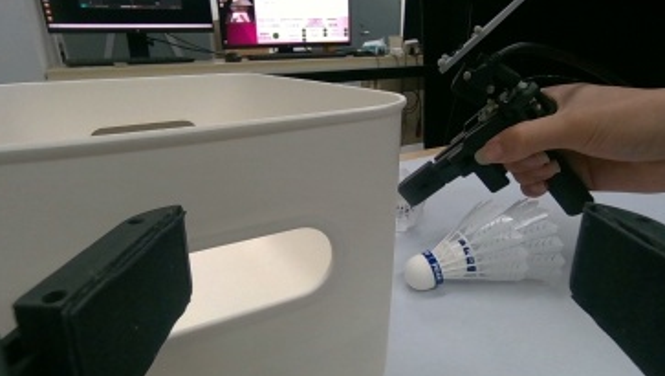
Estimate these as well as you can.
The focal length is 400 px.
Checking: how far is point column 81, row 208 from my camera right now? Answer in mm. approximately 101mm
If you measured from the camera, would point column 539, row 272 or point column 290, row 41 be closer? point column 539, row 272
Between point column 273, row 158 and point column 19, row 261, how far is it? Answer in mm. approximately 70mm
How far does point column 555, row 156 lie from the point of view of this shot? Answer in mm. approximately 299mm
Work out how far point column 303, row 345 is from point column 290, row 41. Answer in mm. approximately 1864mm
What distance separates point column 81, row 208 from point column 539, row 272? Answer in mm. approximately 294mm
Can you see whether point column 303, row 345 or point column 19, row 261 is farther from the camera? point column 303, row 345
